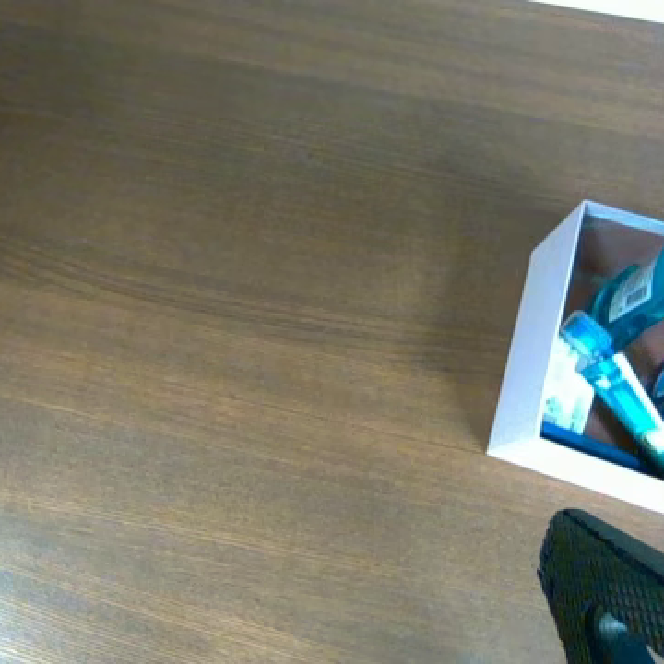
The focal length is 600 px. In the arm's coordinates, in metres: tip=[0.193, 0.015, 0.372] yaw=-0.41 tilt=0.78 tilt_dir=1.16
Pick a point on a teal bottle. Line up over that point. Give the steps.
Teal bottle: pixel (663, 288)
Spot straight below the gripper: (264, 536)
Offset right in the picture ~ 0.272 m
Offset up in the picture ~ 0.165 m
Picture right, in the arm's axes = (cos(yaw), sin(yaw)) = (cos(-0.41), sin(-0.41)) = (0.917, -0.399)
Picture up, in the arm's axes = (-sin(yaw), cos(yaw)) = (0.399, 0.917)
Move = offset right * picture right + offset up * picture up = 0.272 * (0.917, -0.399) + 0.165 * (0.399, 0.917) = (0.315, 0.043) m
Target = tip + move = (0.193, 0.015) + (0.315, 0.043) = (0.508, 0.058) m
Length of the move = sqrt(0.315**2 + 0.043**2) = 0.318 m
Lined up to begin with (within 0.02 m)? 0.318 >= 0.02, so no
